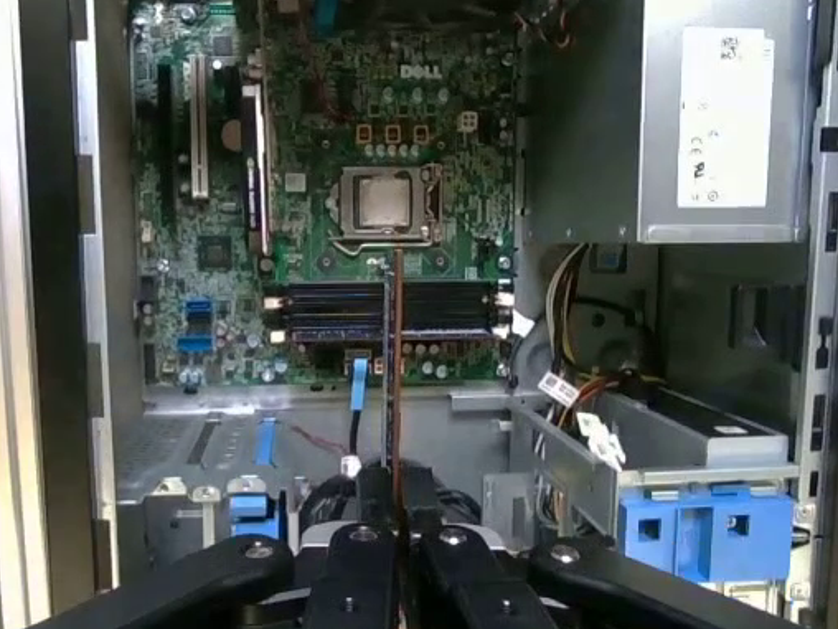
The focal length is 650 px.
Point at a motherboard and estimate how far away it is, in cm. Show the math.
Position in the image: (383, 129)
Edges: (137, 194), (513, 194)
Span in the image = 513 - 137 = 376 px
Physical span ≈ 24.3 cm
Depth = focal length × physical span / span in the image = 650 × 24.3 / 376 = 42.0 cm
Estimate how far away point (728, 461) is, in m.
0.306
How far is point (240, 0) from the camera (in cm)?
39.4
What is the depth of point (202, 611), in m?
0.098
